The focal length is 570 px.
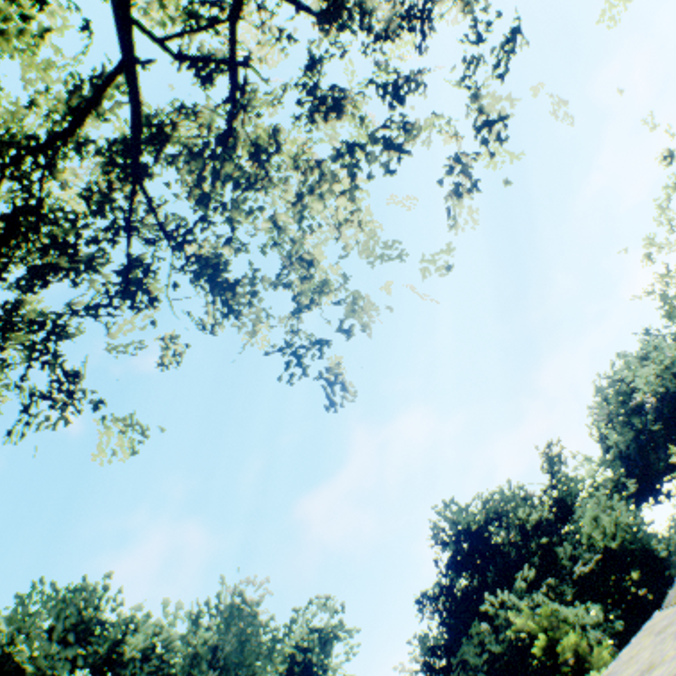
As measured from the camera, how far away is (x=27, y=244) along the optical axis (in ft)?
33.6

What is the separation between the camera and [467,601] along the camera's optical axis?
5046cm

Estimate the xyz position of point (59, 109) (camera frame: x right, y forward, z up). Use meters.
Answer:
(-4.43, 10.34, 3.75)

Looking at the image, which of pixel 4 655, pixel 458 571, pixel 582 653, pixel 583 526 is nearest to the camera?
pixel 4 655

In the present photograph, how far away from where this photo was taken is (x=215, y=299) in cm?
1288

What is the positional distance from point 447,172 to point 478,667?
1720 inches

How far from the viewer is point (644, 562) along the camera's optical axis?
46.0m

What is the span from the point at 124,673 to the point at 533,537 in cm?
3825

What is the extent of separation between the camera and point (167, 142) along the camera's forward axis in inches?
425

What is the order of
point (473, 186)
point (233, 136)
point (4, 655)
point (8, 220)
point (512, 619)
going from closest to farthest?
point (473, 186) → point (8, 220) → point (233, 136) → point (4, 655) → point (512, 619)

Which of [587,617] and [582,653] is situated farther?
[587,617]

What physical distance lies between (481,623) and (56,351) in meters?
44.1

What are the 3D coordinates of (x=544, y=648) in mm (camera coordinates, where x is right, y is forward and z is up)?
(13725, 35521, -20360)

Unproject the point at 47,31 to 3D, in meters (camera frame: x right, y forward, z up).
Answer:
(-4.28, 9.60, 4.67)

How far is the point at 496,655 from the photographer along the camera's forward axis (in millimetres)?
43314

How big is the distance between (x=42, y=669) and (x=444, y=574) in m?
33.2

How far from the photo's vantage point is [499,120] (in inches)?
247

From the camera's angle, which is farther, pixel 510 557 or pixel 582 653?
pixel 510 557

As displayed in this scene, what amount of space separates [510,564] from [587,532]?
7.34 m

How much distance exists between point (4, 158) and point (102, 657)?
31116 mm

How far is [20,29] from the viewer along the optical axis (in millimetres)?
9557

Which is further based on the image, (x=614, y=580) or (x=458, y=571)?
(x=458, y=571)

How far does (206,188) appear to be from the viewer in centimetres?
1313
